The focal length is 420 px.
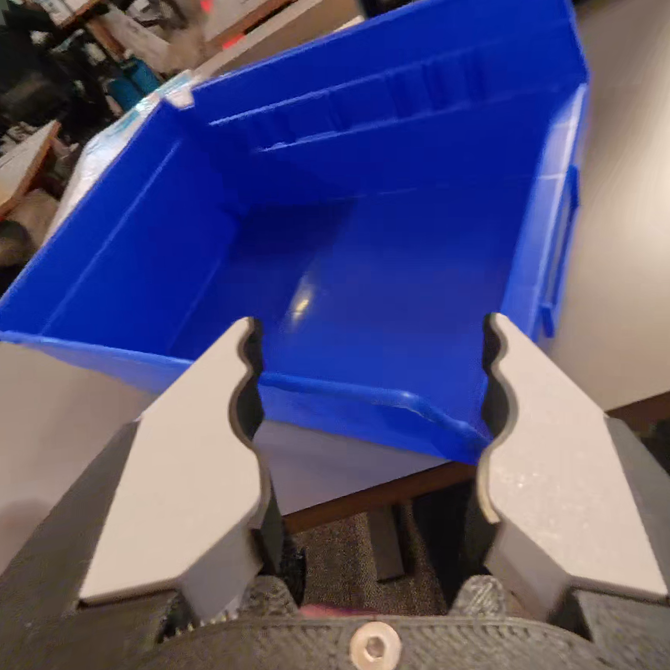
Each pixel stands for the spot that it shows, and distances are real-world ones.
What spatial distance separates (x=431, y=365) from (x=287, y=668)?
7.26 inches

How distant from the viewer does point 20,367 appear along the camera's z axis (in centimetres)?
45.6

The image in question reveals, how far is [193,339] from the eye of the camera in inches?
13.13

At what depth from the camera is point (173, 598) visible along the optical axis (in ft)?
0.20

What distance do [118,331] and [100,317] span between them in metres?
0.01

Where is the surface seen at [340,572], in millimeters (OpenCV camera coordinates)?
(22, 567, 962)

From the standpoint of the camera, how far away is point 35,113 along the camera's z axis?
3.58 meters

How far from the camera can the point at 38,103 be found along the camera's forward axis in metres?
3.52

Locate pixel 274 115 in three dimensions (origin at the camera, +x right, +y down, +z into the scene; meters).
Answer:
(-0.038, -0.149, 0.310)

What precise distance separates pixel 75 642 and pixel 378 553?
978 millimetres

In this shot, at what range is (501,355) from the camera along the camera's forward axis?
0.11 m

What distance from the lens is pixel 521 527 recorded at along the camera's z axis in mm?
63

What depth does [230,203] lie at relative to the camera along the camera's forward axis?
381mm

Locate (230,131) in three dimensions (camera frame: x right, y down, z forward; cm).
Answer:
(-7.4, -14.9, 33.8)

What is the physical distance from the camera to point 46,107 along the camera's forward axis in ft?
11.71
